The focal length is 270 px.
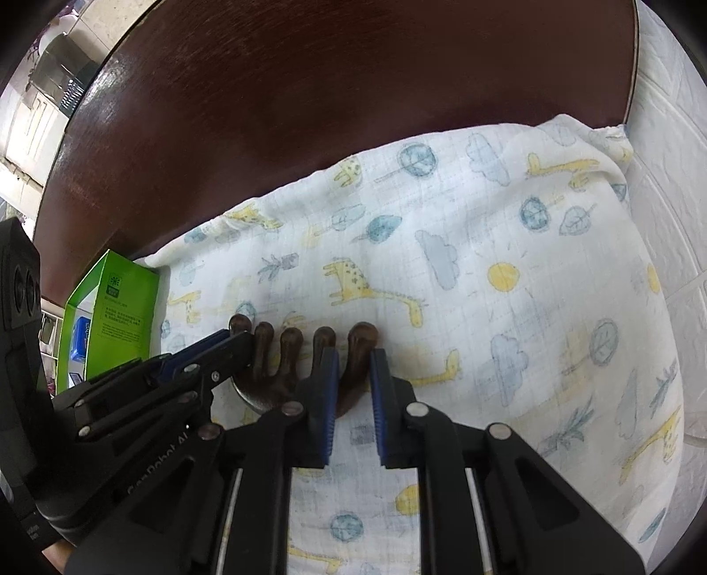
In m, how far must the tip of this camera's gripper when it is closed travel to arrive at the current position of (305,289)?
0.056

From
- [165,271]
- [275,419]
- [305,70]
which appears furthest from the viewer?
[165,271]

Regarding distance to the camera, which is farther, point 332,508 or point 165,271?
point 165,271

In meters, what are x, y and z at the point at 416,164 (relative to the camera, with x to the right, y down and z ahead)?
(0.033, -0.068, 0.134)

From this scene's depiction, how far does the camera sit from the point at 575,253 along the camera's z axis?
0.106m

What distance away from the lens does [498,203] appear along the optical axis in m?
0.124

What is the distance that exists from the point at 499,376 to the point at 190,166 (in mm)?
207

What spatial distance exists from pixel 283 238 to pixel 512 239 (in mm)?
142

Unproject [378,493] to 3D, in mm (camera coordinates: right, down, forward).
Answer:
(11, 98, 103)

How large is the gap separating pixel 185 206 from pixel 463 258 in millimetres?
190

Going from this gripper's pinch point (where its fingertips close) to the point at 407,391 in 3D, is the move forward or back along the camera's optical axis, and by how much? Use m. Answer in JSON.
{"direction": "back", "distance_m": 0.037}

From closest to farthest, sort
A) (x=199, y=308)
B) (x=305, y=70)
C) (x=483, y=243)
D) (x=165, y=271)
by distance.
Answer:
(x=305, y=70), (x=483, y=243), (x=199, y=308), (x=165, y=271)

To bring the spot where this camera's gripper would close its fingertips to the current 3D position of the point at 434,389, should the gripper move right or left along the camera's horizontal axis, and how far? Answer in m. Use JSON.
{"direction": "right", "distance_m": 0.034}

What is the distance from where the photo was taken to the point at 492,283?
11.9cm

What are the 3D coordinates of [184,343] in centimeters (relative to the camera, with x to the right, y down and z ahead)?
(-13.8, 4.3, 18.2)

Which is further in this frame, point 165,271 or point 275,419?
point 165,271

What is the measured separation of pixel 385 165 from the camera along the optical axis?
0.453 ft

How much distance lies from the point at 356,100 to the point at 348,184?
1.98 inches

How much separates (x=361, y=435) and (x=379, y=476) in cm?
2.3

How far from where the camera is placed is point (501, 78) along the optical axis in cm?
9.4

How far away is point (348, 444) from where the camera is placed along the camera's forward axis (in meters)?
0.118

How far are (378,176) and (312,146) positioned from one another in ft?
0.138

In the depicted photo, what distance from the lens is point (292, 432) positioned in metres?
0.071

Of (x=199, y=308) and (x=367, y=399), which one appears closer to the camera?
(x=367, y=399)

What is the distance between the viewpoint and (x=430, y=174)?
0.439ft

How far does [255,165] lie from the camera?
0.145 m

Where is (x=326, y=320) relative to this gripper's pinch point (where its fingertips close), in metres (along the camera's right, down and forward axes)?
(-0.017, -0.020, 0.016)
